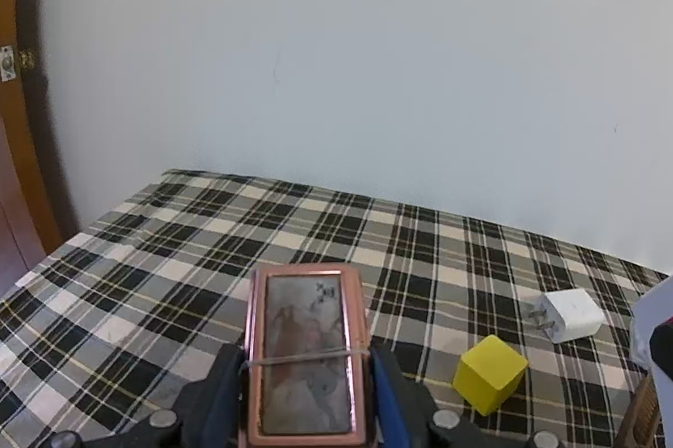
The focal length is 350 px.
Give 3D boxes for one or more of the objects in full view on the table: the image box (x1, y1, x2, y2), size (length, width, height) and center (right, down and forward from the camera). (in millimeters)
- yellow cube: [452, 335, 528, 416], [32, 29, 27], [82, 81, 160] mm

